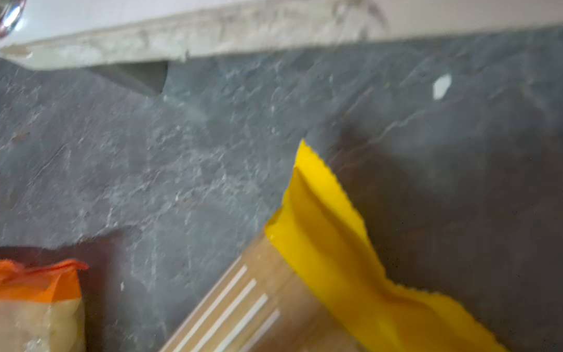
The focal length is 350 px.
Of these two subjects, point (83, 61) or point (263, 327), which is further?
point (83, 61)

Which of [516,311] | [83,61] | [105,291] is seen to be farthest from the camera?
[105,291]

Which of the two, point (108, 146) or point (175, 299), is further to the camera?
point (108, 146)

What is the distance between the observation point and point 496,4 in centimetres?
5.6

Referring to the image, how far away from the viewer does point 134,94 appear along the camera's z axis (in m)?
0.21

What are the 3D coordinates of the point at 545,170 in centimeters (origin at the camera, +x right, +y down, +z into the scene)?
(7.4, -0.1, 9.4)

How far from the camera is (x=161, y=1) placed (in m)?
0.09

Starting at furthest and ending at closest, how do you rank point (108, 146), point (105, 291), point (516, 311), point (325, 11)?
point (108, 146)
point (105, 291)
point (516, 311)
point (325, 11)

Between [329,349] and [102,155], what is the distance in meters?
0.18

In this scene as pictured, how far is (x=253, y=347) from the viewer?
95 mm

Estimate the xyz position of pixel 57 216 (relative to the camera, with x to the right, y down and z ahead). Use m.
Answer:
(-0.140, 0.025, 0.230)

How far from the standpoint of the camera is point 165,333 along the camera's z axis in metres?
0.16

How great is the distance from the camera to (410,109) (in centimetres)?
11.9

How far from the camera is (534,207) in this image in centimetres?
9.3

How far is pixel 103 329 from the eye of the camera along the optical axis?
0.18 meters

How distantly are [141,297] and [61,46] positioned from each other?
0.11 metres

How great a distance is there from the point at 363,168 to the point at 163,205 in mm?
103

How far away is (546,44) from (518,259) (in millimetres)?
59

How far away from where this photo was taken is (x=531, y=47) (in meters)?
0.10

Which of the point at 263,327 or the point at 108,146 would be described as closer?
the point at 263,327

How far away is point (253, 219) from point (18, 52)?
0.11m

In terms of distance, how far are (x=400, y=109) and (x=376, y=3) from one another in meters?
0.06

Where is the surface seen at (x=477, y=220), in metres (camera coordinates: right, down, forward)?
(0.059, 0.013, 0.101)
